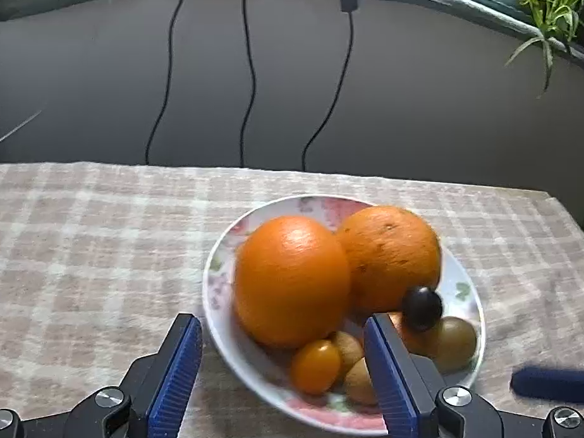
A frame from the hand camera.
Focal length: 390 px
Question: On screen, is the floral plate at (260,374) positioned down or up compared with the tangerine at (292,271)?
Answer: Down.

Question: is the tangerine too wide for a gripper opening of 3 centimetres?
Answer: Yes.

